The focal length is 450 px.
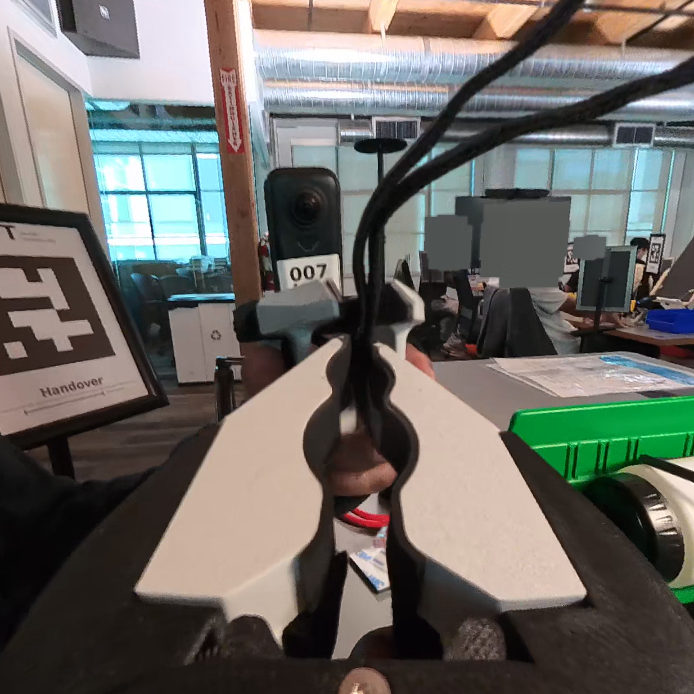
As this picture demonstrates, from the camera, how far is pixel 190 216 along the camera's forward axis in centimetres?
502.4

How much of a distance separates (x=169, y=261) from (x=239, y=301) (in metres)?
2.005

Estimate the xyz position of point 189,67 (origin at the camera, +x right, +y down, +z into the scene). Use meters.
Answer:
(-1.292, -2.271, 4.036)

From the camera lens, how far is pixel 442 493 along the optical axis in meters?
0.079

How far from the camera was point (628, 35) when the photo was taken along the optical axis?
15.009 feet

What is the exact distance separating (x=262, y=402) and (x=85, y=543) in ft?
0.144

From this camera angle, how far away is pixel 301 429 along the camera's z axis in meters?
0.094

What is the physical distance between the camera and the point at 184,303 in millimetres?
4061

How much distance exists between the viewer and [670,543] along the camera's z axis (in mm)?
230

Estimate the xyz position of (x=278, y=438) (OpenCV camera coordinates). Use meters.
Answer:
(-0.014, 0.020, 0.092)

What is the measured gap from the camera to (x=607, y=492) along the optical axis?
0.264 metres

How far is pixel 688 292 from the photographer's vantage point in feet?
8.513

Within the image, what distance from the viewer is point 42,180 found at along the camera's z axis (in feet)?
10.645

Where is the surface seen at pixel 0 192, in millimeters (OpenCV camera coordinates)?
(-2005, -864, 2806)
